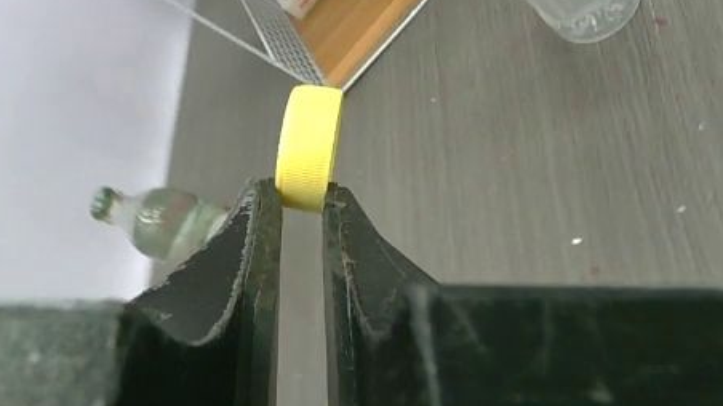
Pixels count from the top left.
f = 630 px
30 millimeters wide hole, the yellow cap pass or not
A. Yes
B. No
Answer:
A.
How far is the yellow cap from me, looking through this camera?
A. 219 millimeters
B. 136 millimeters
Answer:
B.
